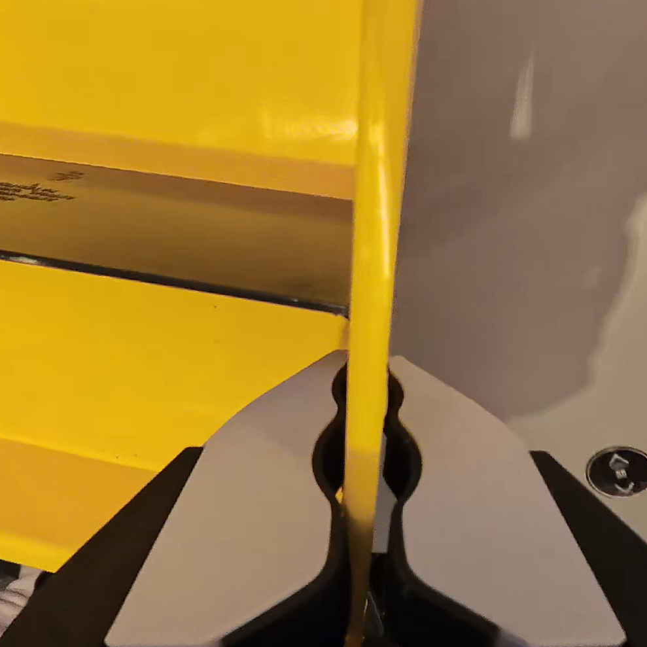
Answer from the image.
Q: Distance of the surface at (641, 598) from the lens?
(1) 0.028 meters
(2) 0.041 meters
(3) 0.061 meters
(4) 0.019 meters
A: 3
Q: How far from the camera would you say the surface at (301, 148) is?
(1) 0.304 meters
(2) 0.039 meters
(3) 0.078 meters
(4) 0.154 meters
A: 4
Q: Please determine whether the surface at (410, 252) is closer to the camera than the surface at (69, 137).
(1) No
(2) Yes
A: 1
Q: From where the camera sits, does the surface at (19, 387) lie nearer than the surface at (200, 549)?
(1) Yes
(2) No
A: 2
Q: For this image, determine the depth of the surface at (305, 592).
(1) 0.066 meters
(2) 0.037 meters
A: 1
Q: What is the distance between the surface at (641, 598) and the surface at (69, 137), measured point to point?
(1) 0.184 meters
(2) 1.079 meters
(3) 0.598 meters
(4) 0.332 meters
A: 1
Q: Find the real distance, not the image one, between the surface at (19, 387) and the surface at (410, 252).
(1) 0.128 meters
(2) 0.183 meters
(3) 0.262 meters
A: 2
